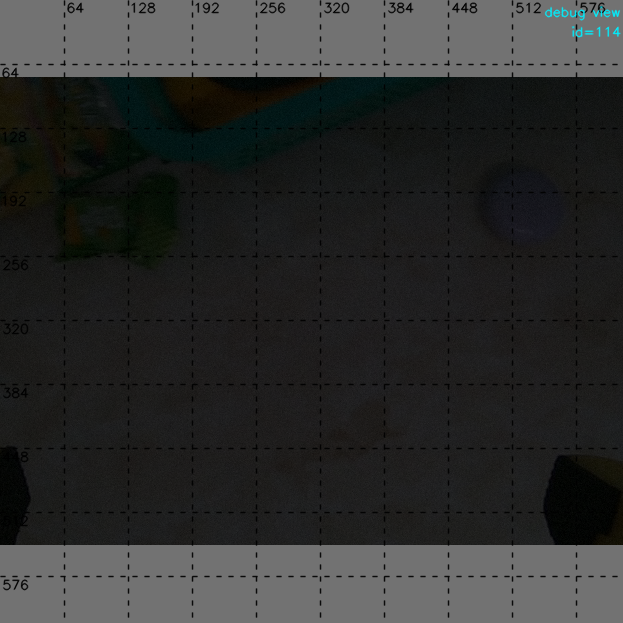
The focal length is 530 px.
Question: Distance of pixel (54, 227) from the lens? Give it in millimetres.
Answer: 337

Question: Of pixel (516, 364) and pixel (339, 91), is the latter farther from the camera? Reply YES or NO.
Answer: NO

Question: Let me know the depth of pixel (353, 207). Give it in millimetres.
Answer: 353

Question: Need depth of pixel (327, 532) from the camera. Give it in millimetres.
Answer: 313

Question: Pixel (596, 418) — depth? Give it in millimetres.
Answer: 336

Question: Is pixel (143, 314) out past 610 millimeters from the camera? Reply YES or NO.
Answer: NO

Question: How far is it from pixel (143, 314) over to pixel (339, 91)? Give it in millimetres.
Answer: 179

